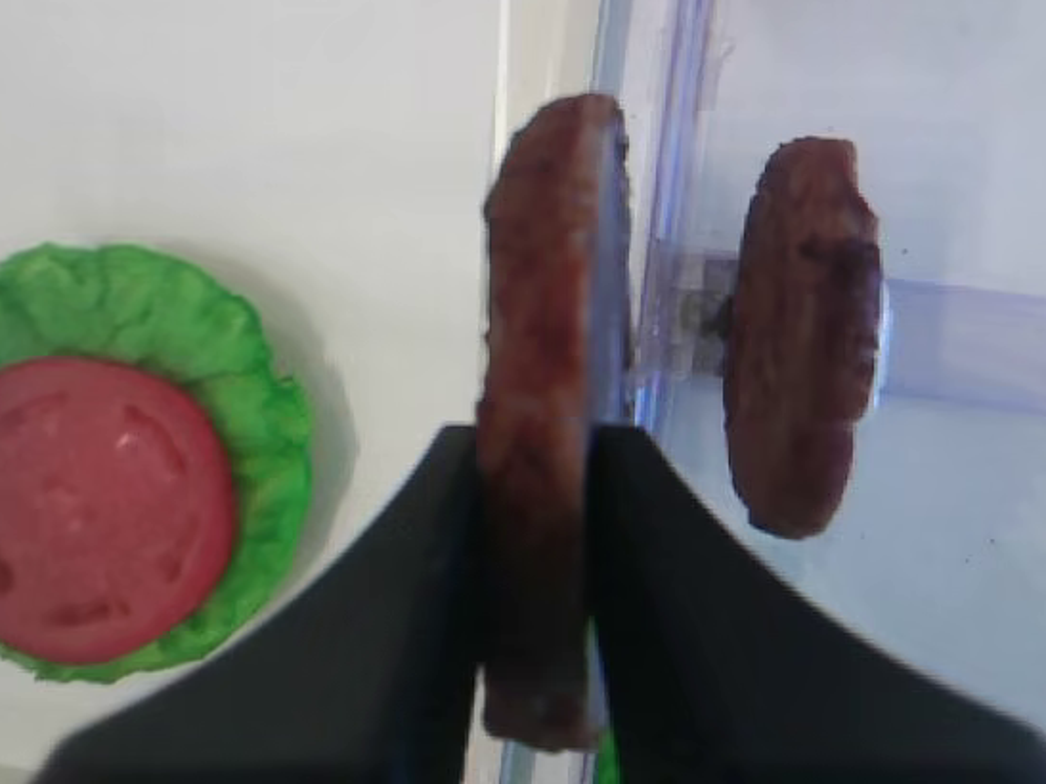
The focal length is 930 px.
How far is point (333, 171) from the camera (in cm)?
26.8
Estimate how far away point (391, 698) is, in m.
0.062
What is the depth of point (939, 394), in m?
0.267
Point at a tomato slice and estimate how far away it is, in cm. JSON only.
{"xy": [81, 492], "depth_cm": 24.5}
